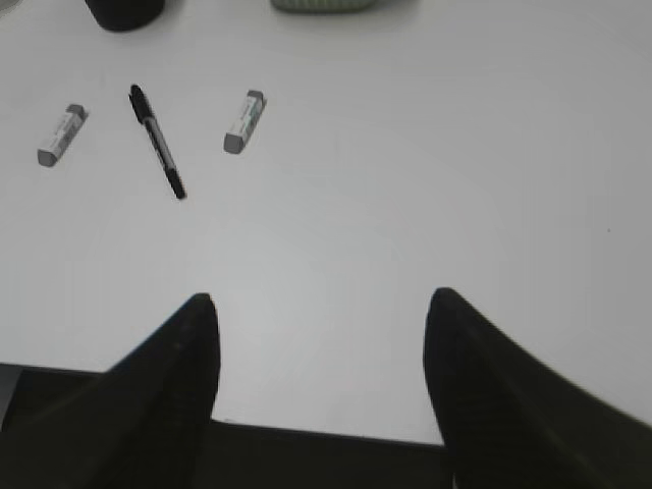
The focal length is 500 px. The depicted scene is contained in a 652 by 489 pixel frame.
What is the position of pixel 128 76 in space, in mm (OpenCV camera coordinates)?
(-195, -146, 493)

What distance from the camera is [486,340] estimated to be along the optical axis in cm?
9.3

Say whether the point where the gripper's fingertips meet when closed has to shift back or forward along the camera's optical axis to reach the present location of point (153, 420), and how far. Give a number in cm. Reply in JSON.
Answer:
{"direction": "back", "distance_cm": 4.2}

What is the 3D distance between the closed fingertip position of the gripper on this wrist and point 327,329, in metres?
0.237

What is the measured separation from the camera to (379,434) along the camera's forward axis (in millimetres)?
318

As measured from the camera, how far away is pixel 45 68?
510mm

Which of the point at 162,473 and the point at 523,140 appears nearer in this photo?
the point at 162,473

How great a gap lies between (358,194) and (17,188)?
29.7 centimetres

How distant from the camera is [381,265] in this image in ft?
1.223

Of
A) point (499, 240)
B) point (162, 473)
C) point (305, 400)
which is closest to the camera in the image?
point (162, 473)

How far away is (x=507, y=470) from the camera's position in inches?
2.94

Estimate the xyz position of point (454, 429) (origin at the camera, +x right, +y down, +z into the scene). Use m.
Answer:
(0.025, 0.041, 0.101)

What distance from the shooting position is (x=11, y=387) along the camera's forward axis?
0.360 m

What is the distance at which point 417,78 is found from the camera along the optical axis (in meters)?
0.457

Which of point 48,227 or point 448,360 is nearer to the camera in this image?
point 448,360

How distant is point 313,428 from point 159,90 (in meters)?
0.340

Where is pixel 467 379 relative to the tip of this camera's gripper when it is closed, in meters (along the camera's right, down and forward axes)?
(0.027, 0.003, -0.028)

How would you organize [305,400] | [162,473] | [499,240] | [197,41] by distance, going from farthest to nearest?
[197,41] → [499,240] → [305,400] → [162,473]

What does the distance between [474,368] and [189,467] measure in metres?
0.059

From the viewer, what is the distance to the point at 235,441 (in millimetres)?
329

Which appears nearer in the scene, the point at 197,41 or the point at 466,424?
the point at 466,424

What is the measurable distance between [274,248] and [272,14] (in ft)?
0.872

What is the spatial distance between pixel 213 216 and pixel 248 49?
18.9 cm

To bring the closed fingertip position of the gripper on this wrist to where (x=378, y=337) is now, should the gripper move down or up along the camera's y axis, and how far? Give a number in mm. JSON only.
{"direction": "down", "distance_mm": 52}

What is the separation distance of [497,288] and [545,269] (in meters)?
0.038

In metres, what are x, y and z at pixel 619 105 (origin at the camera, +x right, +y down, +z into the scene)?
(0.243, -0.101, 0.421)

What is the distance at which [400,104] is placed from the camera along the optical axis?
445 millimetres
